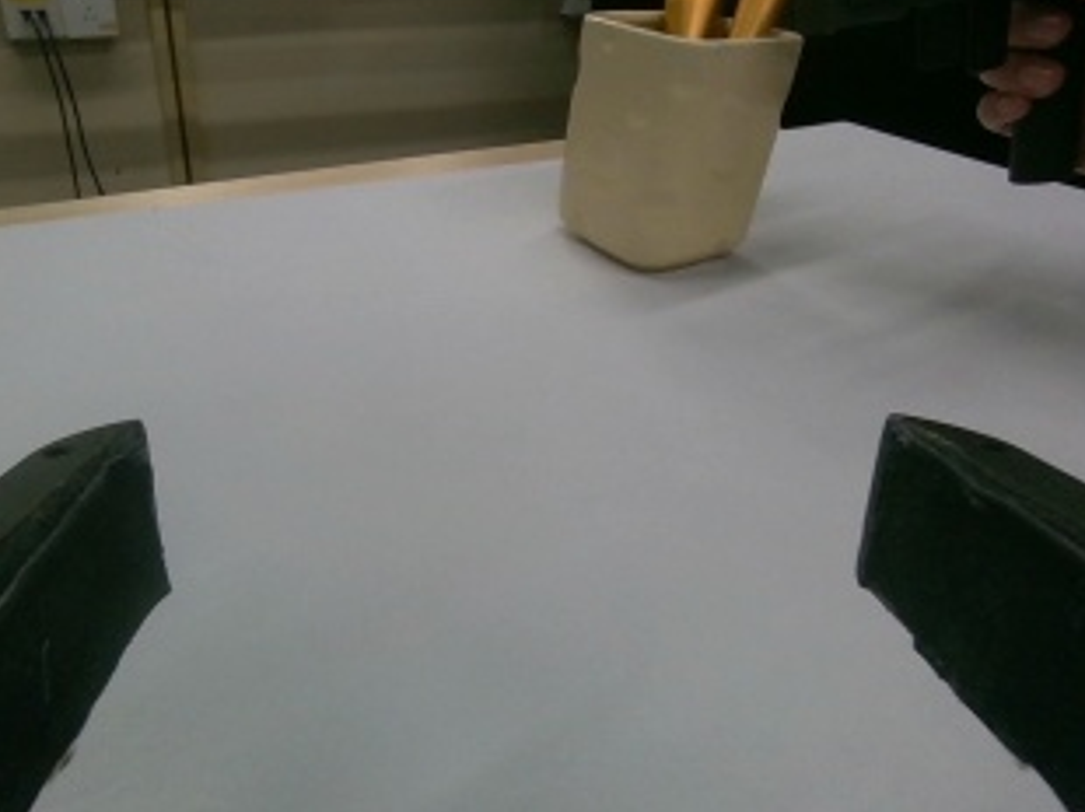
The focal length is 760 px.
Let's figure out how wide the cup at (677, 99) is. I'd estimate 9.8 centimeters.
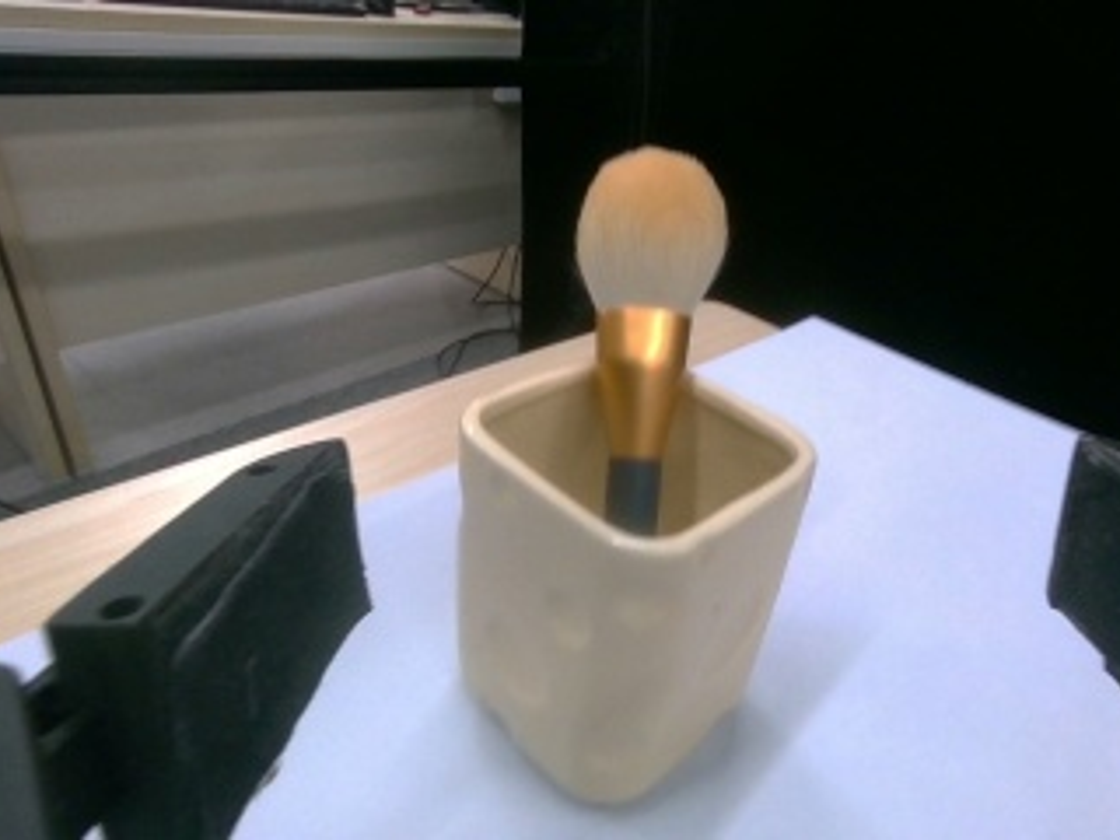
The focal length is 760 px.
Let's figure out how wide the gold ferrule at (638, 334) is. I'd estimate 2.3 centimeters.
